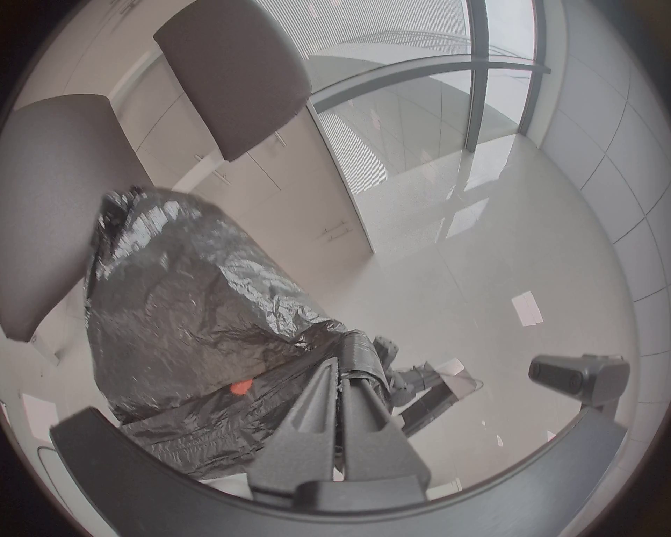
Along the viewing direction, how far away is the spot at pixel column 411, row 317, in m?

approximately 1.011 m

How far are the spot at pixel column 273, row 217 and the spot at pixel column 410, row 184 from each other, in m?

approximately 1.204 m

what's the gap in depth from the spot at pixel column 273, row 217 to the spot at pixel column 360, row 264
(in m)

approximately 0.528 m

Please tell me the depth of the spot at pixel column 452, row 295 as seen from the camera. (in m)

approximately 0.969 m

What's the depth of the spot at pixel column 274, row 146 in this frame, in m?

approximately 0.477 m

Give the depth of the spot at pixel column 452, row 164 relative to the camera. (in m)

approximately 1.301 m

